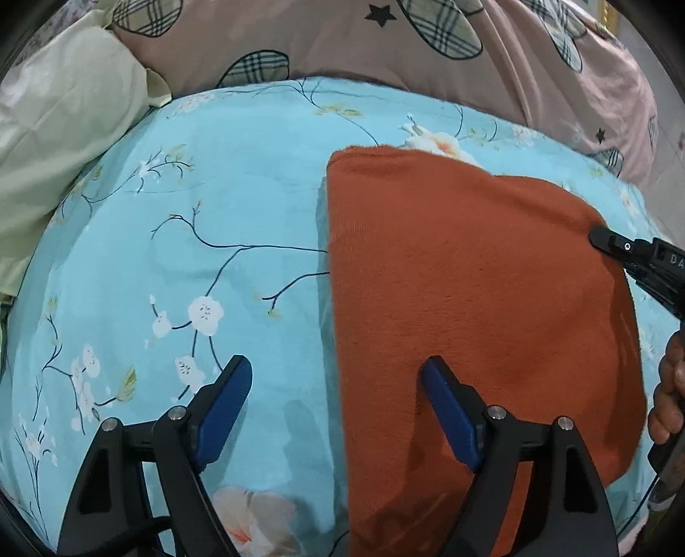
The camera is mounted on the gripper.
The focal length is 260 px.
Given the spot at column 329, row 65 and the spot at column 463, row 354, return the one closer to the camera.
The spot at column 463, row 354

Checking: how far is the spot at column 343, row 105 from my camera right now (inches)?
12.2 in

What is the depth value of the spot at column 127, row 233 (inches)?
7.6 in

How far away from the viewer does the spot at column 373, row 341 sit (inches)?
5.2 in

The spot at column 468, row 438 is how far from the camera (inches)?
2.6 in

